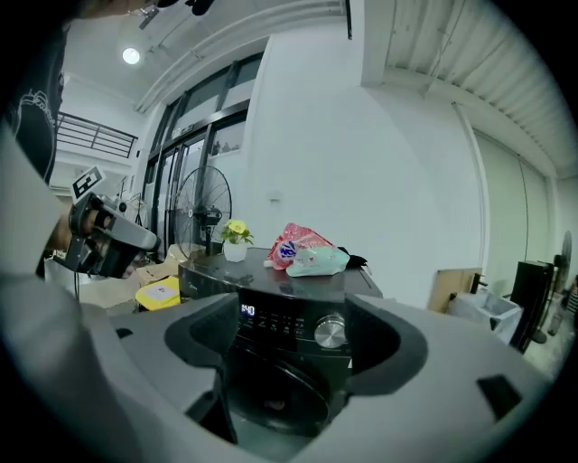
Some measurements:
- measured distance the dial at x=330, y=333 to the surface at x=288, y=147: 48.4 inches
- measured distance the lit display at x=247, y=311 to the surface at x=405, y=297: 45.5 inches
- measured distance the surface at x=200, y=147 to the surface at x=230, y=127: 25.9 inches
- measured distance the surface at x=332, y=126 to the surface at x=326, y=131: 3.0 inches
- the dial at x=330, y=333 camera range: 8.2 inches
